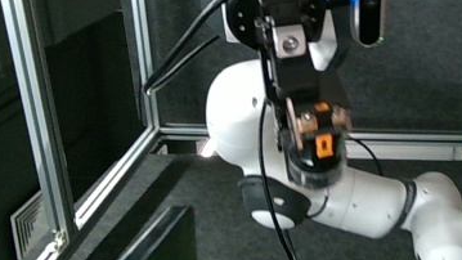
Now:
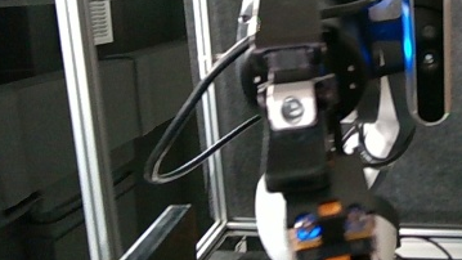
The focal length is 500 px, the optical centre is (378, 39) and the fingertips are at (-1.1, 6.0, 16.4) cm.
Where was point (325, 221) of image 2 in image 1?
[319, 114]
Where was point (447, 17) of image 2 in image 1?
out of view
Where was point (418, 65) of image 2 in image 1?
[361, 2]
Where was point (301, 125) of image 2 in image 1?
[297, 54]
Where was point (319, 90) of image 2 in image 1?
[306, 30]
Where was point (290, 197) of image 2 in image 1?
[294, 100]
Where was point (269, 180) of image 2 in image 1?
[280, 92]
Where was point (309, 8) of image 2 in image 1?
out of view
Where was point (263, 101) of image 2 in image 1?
[268, 37]
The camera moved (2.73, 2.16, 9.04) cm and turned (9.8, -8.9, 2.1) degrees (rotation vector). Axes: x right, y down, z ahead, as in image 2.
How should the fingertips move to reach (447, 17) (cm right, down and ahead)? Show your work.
In image 1: out of view, so can't triangulate
Depth by eye: about 28.0 cm
Right of the camera = (x - centre x) * depth / focal length = (447 - 378) * 28.0 / 500 = 3.9 cm
Down from the camera = (y - centre y) * depth / focal length = (17 - 39) * 28.0 / 500 = -1.2 cm
From the fingertips = (right, down, depth) - fingertips = (3.9, -1.2, 28.0) - (-1.1, 6.0, 16.4) = (5.0, -7.2, 11.6) cm
Between the fingers? no
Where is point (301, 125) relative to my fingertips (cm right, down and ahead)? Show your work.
In image 1: (297, 54)
Lens distortion: small
With the camera's turn undone = (297, 54) rotated by (-9.8, 8.9, -2.1) degrees = (377, 142)
Shift in x = 377 - 301 = 76 px
Pixels from centre = 377 - 378 = -1 px
Depth = (focal length * move right - pixels from centre * move ahead) / shift = (500 * 2.73 - (-1) * 9.04) / 76 = (1365 - (-9.04)) / 76 = 1374.04 / 76 = 18.1 cm
Right of the camera = (x - centre x) * depth / focal length = (301 - 378) * 18.1 / 500 = -2.8 cm
Down from the camera = (y - centre y) * depth / focal length = (125 - 39) * 18.1 / 500 = 3.1 cm
From the fingertips = (right, down, depth) - fingertips = (-2.8, 3.1, 18.1) - (-1.1, 6.0, 16.4) = (-1.7, -2.9, 1.7) cm
Between the fingers? no
